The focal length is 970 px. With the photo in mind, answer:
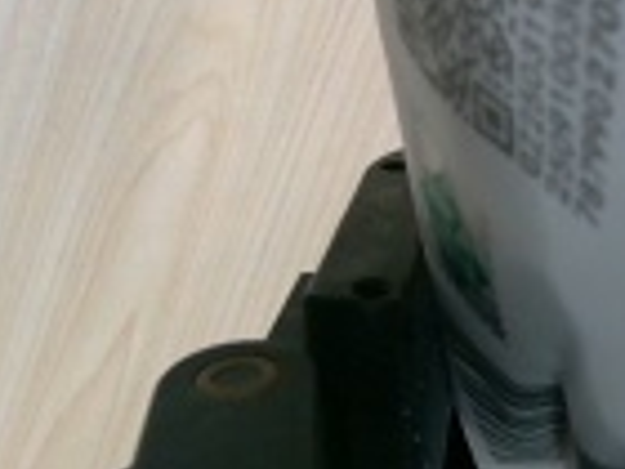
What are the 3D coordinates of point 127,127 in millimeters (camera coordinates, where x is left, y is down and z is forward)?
(45, -28, 264)

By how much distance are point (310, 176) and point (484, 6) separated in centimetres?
27.9

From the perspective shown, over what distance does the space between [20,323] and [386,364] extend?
8.51 inches

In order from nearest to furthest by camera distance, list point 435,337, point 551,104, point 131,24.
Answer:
point 551,104
point 435,337
point 131,24

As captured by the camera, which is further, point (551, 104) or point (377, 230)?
point (377, 230)

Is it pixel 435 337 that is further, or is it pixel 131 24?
pixel 131 24

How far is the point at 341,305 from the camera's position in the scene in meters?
0.080

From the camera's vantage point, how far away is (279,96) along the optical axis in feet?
0.985

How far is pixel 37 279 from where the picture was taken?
0.274 meters

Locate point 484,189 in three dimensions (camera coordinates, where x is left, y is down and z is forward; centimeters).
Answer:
(-1.3, -0.3, 7.3)

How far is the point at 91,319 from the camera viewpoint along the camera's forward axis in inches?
11.85

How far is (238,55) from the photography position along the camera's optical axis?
278 millimetres

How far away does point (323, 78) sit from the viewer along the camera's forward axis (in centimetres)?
31.3

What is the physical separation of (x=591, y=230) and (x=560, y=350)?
1.4cm

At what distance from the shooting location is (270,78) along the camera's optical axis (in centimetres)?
29.3

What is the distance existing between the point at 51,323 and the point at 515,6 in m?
0.246

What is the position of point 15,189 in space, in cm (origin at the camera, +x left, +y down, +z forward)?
(6.7, -1.1, 25.0)

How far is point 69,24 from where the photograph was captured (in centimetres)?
23.1

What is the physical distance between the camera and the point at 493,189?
2.83 inches

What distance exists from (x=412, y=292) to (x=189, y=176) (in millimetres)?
217

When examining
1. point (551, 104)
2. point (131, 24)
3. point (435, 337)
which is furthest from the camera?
point (131, 24)

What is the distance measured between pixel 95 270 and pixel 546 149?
235 mm
